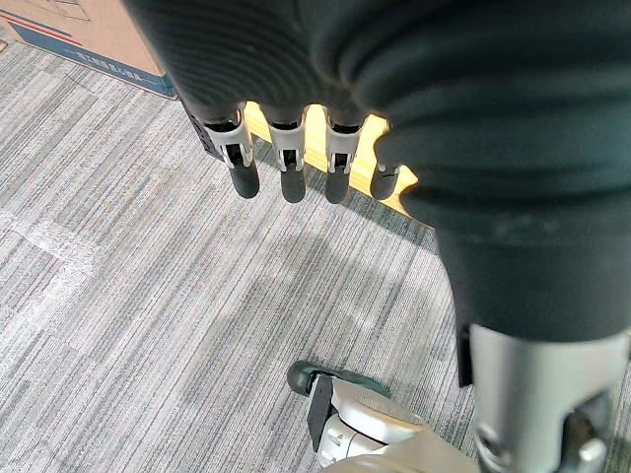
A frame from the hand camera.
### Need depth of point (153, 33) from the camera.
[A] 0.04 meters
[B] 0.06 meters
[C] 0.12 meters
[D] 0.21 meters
[B] 0.06 meters

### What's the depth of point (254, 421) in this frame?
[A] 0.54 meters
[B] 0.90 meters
[A] 0.54 meters

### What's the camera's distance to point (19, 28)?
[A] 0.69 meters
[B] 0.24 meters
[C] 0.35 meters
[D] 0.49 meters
[A] 0.69 meters

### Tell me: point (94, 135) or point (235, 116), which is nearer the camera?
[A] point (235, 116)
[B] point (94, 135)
[A] point (235, 116)

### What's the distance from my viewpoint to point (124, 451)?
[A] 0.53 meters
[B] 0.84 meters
[A] 0.53 meters

